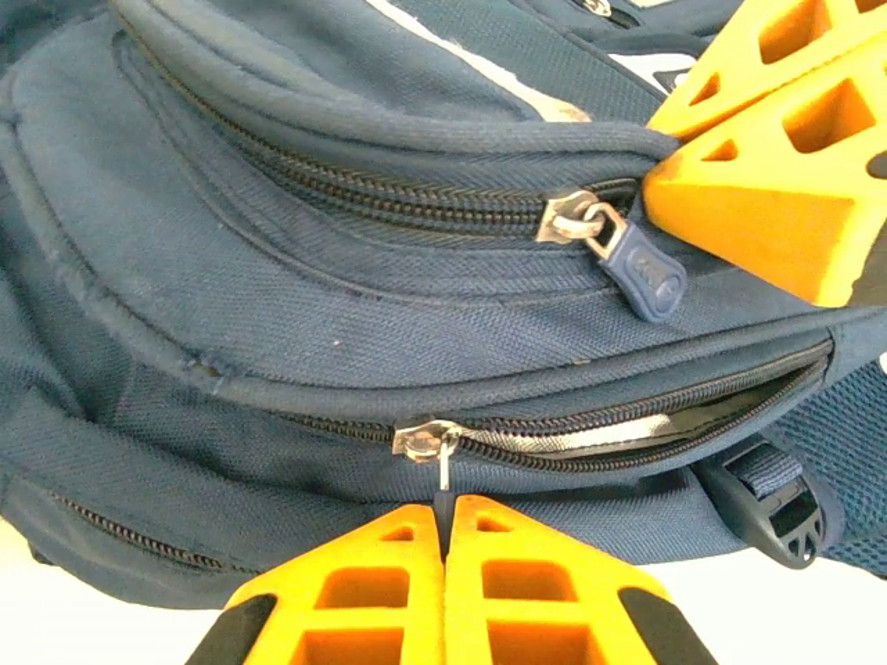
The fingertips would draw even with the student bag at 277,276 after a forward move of 0.9 inches.
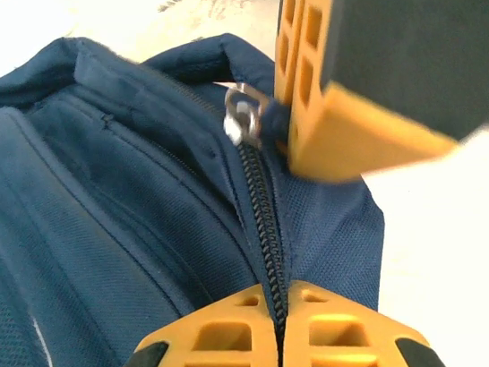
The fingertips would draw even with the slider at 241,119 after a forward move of 0.7 inches.
